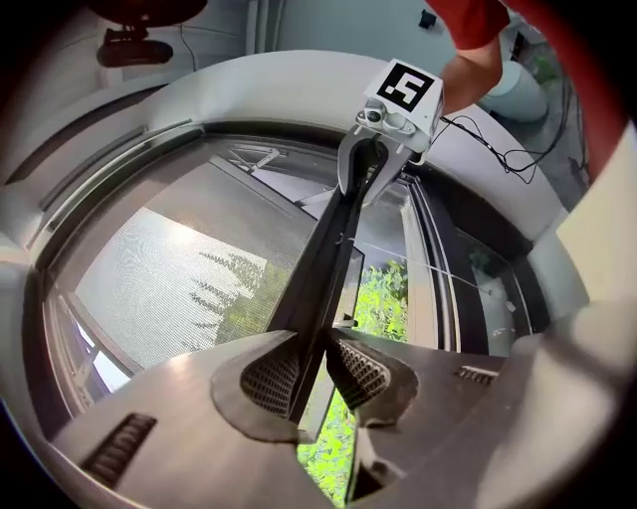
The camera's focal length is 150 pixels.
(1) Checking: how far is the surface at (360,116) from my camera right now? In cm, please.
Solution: approx. 16.0 cm
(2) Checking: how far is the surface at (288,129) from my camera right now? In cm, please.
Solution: approx. 37.3 cm
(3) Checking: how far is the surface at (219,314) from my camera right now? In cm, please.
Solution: approx. 32.5 cm
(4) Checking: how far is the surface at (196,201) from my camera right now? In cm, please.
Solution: approx. 40.1 cm
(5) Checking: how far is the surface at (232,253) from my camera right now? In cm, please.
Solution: approx. 40.8 cm
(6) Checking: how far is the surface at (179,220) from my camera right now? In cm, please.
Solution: approx. 35.1 cm
